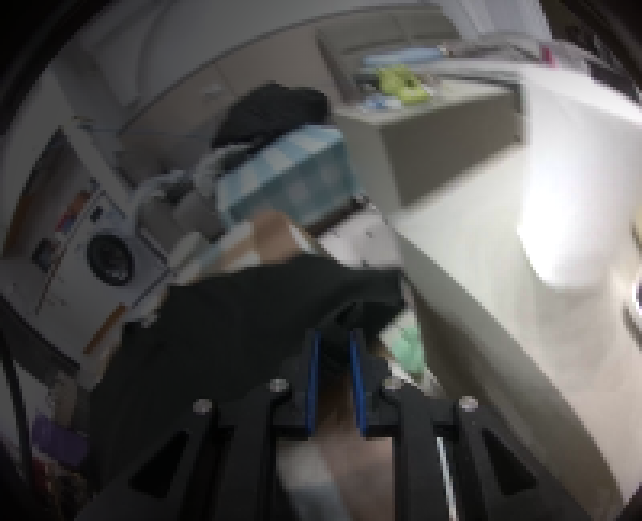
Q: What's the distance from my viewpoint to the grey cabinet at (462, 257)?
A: Depth: 16.0 centimeters.
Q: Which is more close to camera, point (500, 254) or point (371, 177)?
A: That's point (500, 254).
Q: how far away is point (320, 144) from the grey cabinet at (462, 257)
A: It comes to 92.9 centimeters.
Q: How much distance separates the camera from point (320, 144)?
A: Roughly 90.6 centimeters.
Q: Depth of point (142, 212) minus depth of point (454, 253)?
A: 121.3 centimeters, approximately.
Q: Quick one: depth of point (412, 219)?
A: 20.1 centimeters from the camera.
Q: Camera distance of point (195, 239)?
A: Roughly 143.2 centimeters from the viewpoint.
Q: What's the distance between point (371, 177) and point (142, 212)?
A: 167.9 centimeters or so.
